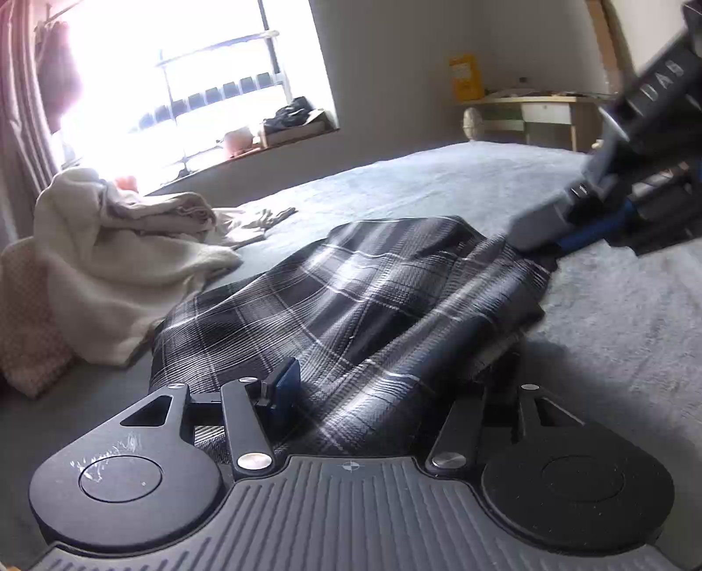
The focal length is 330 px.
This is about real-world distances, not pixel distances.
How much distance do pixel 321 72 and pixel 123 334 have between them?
5.333 ft

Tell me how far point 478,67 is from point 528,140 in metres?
0.512

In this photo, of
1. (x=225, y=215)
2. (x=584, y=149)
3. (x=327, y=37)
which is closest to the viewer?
(x=225, y=215)

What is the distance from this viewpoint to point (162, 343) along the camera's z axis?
8.45 inches

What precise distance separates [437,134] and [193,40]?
1.806m

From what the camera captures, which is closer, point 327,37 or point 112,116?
point 327,37

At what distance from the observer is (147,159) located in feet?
5.880

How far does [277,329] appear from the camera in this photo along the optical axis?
200 millimetres

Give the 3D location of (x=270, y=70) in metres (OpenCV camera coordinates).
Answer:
(-0.577, -1.531, 1.901)

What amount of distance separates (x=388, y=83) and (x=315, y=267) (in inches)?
64.99

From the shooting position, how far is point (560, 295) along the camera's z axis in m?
0.222

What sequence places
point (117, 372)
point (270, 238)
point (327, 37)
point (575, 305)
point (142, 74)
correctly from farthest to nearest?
point (142, 74), point (327, 37), point (270, 238), point (117, 372), point (575, 305)

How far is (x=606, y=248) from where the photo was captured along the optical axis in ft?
0.857

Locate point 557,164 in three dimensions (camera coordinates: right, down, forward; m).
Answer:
(0.448, -0.269, 0.578)

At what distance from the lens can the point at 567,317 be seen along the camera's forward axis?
0.656ft

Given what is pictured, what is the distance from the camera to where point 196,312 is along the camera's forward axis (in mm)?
233

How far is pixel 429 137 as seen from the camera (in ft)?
5.415

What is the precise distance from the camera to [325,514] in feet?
0.157

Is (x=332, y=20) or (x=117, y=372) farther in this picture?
(x=332, y=20)

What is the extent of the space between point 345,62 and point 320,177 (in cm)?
64.0

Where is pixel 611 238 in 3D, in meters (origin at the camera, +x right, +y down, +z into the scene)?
(0.099, -0.019, 0.095)

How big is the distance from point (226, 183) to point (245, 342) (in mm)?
1451

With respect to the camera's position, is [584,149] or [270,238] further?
[584,149]
